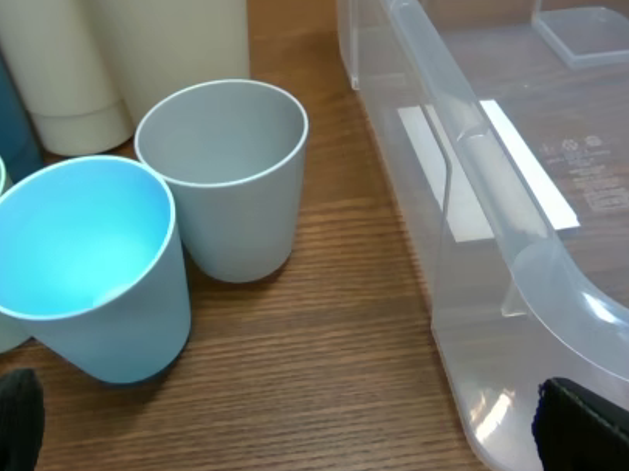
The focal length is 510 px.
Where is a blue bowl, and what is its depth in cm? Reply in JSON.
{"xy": [76, 264], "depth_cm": 23.1}
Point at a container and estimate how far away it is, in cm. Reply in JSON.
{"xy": [578, 127], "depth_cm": 33.5}
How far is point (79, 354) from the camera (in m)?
0.187
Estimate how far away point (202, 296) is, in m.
0.261
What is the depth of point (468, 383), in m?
0.216
